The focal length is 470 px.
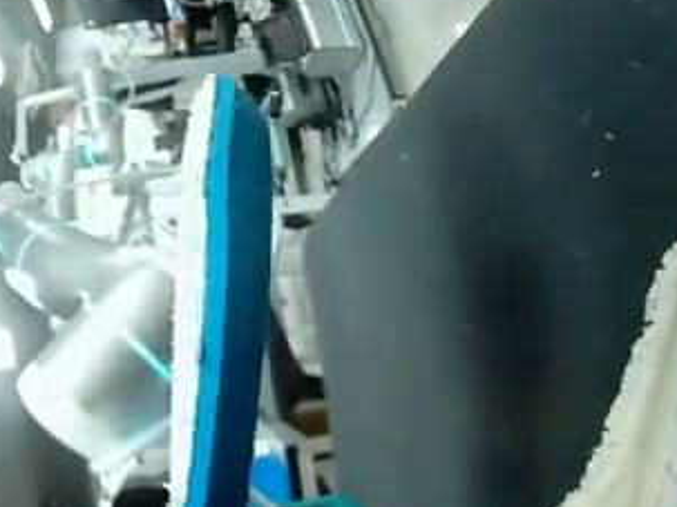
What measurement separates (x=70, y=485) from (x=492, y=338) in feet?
18.788

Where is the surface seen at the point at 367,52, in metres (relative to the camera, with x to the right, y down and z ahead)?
(0.161, -0.825, 1.821)

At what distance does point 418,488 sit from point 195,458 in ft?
1.206

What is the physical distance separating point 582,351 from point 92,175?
5.800 feet

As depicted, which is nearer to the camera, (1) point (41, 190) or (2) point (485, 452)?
(2) point (485, 452)

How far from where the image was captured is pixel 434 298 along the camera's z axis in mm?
343

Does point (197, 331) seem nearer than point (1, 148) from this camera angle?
Yes

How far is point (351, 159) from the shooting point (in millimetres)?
2164

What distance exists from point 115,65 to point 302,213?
3.845ft

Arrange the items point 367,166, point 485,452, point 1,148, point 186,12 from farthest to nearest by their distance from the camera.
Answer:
point 1,148 → point 186,12 → point 367,166 → point 485,452

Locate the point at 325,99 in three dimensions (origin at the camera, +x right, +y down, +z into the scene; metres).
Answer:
(-0.029, -0.746, 2.212)

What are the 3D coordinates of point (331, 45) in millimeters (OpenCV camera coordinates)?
(21, -826, 1756)

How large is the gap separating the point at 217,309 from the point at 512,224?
0.217m

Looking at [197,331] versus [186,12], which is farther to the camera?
[186,12]

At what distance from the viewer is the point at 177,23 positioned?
215.2 cm

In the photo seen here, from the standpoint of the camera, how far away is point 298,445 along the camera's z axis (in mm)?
1263

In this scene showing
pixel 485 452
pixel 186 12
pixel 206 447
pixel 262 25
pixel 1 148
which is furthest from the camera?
pixel 1 148

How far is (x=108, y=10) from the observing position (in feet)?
6.154

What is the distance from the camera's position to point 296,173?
3160 mm

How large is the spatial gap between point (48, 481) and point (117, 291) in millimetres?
5231

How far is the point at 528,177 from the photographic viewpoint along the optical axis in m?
0.231

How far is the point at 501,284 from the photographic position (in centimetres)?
26.3

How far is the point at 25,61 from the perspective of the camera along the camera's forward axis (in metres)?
4.365
